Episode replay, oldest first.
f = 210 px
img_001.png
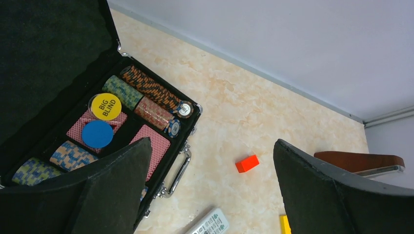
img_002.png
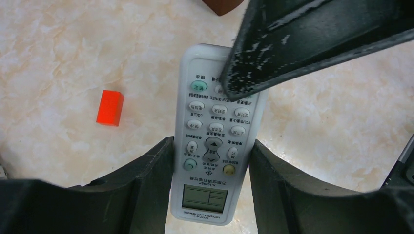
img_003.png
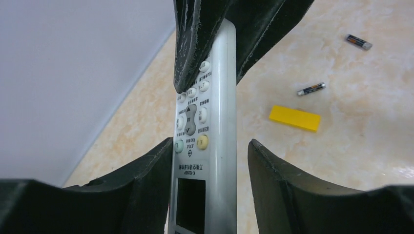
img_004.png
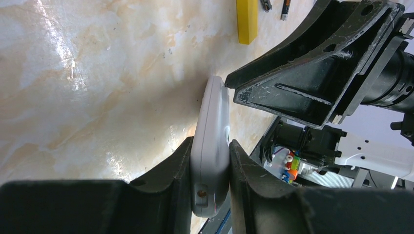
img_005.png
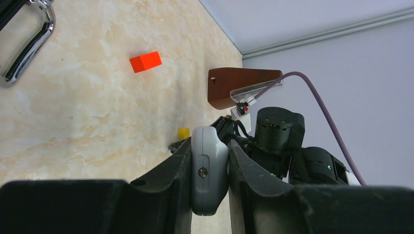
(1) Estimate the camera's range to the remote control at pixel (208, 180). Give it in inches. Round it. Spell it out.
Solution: four inches
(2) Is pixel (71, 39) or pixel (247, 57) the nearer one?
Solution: pixel (71, 39)
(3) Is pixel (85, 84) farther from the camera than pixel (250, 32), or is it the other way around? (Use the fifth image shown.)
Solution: pixel (250, 32)
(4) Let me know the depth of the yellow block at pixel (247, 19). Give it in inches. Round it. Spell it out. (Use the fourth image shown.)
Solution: nine inches
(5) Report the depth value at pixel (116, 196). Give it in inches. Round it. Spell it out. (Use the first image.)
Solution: four inches
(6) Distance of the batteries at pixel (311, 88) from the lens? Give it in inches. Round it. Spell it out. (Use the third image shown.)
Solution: fourteen inches
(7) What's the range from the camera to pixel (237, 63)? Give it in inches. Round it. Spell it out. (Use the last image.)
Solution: thirty-four inches
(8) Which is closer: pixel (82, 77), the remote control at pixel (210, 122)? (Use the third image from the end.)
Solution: the remote control at pixel (210, 122)
